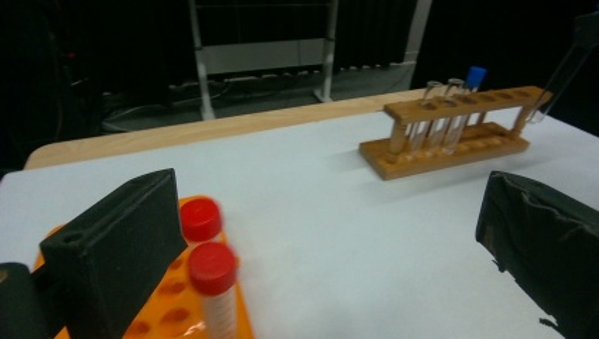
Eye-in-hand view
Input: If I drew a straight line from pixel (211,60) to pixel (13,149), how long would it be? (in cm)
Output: I get 94.3 cm.
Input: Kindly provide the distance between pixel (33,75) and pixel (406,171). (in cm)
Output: Looks like 136.3 cm.
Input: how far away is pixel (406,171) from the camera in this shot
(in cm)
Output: Estimated at 37.6 cm.
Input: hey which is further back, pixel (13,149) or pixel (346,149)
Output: Pixel (13,149) is further.
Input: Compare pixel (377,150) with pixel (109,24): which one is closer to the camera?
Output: Pixel (377,150) is the nearer one.
